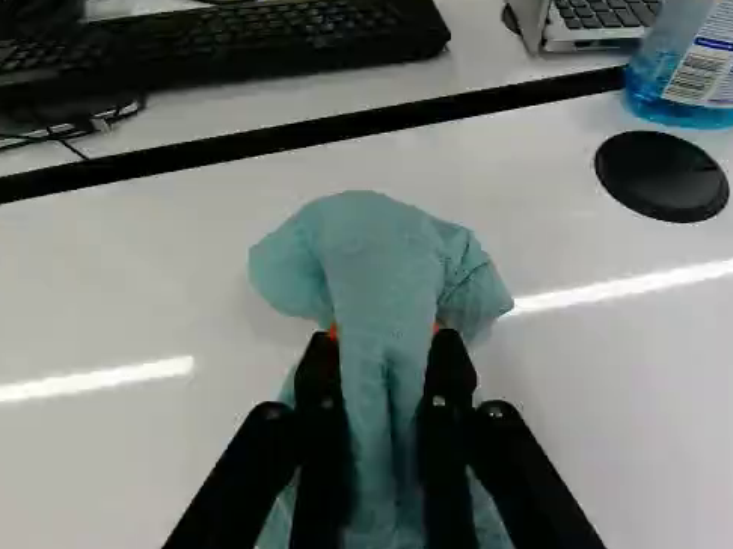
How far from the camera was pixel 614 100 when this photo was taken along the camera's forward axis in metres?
0.29

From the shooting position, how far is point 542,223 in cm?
23.7

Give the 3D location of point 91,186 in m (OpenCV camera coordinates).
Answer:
(-0.234, -0.075, 0.310)

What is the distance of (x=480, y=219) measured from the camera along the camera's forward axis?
243mm

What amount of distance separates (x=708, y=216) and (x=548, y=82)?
0.545 feet

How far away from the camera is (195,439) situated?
7.55 inches

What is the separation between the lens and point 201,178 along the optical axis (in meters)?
0.28

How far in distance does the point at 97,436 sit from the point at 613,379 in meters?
0.27

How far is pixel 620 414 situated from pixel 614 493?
0.04 m

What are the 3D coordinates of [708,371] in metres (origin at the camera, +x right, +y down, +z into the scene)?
(0.180, 0.051, 0.182)

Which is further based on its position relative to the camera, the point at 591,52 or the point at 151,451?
the point at 591,52

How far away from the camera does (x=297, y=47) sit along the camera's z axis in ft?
1.02

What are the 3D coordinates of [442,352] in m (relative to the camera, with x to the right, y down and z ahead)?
(0.031, 0.031, 0.146)

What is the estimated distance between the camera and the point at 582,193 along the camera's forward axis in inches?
9.68

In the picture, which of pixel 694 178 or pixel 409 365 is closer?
pixel 409 365

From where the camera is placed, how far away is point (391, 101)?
304 millimetres

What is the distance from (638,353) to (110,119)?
429 mm

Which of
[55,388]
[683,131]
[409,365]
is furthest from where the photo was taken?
[683,131]

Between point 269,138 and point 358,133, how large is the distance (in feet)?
0.25

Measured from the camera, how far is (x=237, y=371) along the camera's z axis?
0.21m

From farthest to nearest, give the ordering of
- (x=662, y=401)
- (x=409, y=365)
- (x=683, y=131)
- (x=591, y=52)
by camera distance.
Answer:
(x=591, y=52) → (x=683, y=131) → (x=662, y=401) → (x=409, y=365)

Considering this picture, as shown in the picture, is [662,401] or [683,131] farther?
[683,131]

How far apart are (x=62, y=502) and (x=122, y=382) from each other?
5.9cm
